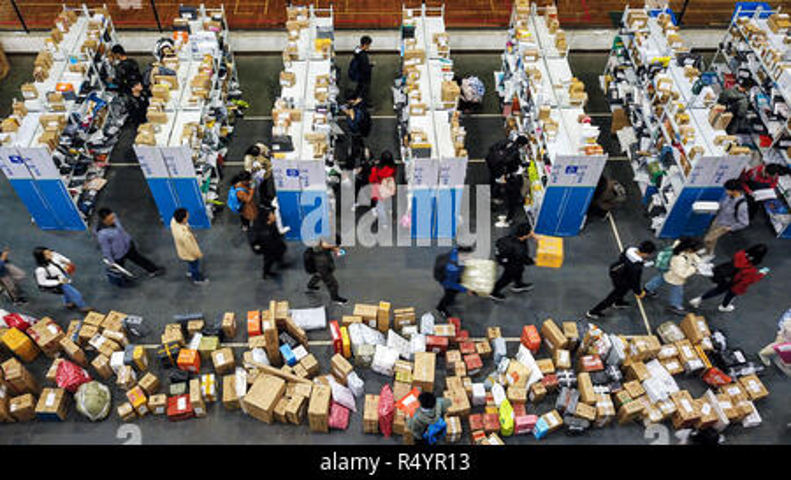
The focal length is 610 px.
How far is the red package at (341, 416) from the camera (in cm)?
846.1
